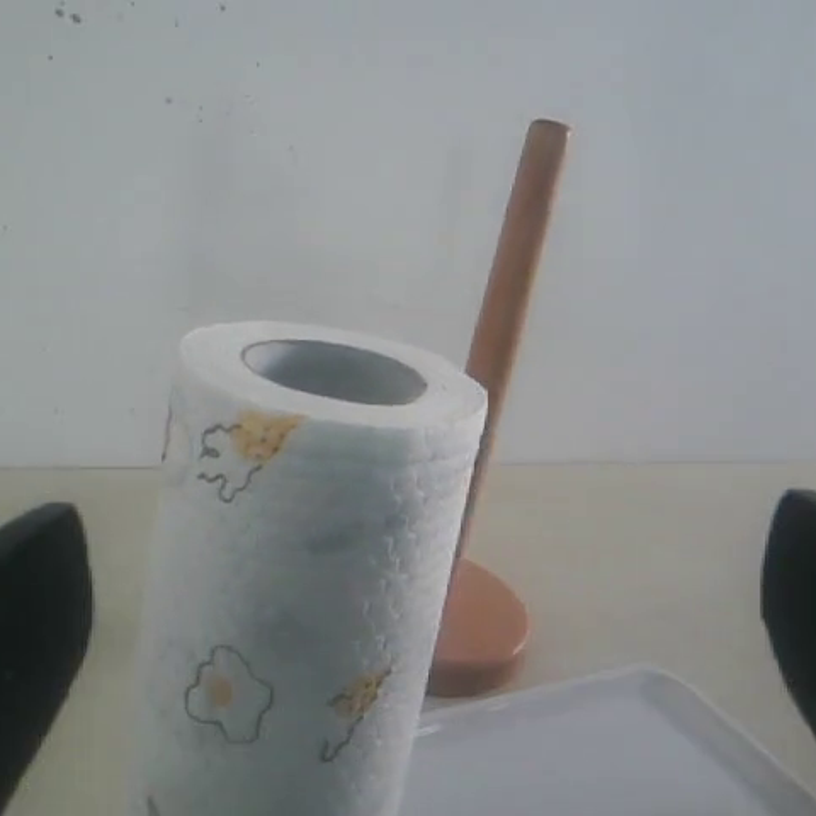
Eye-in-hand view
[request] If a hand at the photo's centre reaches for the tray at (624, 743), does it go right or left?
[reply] right
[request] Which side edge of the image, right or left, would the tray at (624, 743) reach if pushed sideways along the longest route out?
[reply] left
